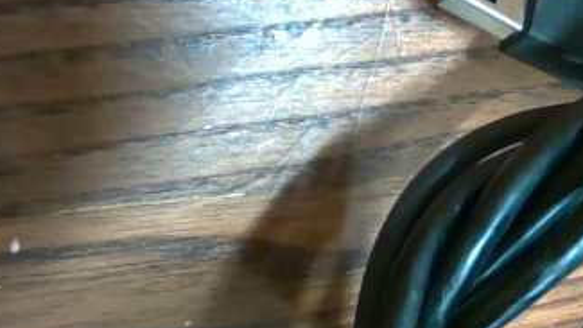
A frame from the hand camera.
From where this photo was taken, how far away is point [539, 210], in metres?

Approximately 0.080 metres.

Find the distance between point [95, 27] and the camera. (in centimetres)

7.8 centimetres from the camera.

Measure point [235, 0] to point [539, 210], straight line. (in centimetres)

Around 5.1 centimetres.

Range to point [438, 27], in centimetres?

Roughly 9.0 centimetres.

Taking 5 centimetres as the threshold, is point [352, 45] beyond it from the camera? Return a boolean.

true

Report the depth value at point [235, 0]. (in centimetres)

Looks like 8.1 centimetres.

